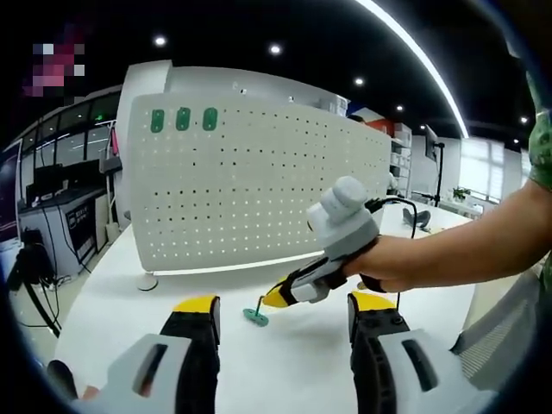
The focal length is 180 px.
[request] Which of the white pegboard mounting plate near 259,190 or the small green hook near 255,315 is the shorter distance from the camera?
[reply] The small green hook
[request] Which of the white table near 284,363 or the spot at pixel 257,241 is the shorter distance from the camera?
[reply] The white table near 284,363
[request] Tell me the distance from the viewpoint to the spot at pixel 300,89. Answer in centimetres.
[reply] 274.7 centimetres
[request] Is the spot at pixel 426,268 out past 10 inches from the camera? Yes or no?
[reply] No
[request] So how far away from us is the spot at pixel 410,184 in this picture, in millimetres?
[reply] 4171 millimetres
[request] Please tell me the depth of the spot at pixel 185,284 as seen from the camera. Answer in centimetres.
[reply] 31.1 centimetres
